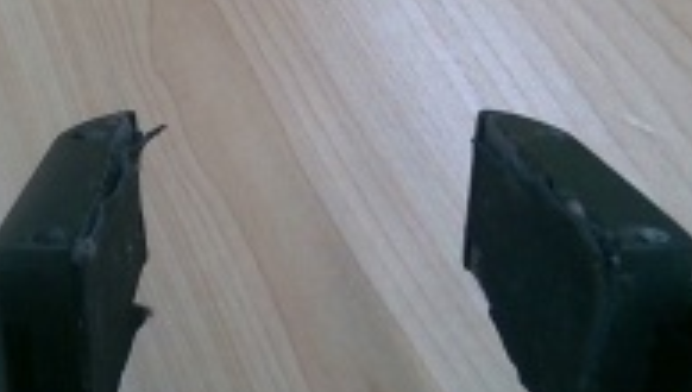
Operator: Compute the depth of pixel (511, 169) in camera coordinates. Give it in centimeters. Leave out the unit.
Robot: 9.3
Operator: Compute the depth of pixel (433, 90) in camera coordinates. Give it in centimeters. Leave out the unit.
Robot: 18.9
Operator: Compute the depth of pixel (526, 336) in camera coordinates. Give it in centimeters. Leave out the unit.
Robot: 9.1
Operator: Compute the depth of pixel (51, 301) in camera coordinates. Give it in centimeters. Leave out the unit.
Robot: 7.0
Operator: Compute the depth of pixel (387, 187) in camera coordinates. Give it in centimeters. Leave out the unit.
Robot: 18.3
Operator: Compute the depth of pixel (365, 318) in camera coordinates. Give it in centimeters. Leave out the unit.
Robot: 17.3
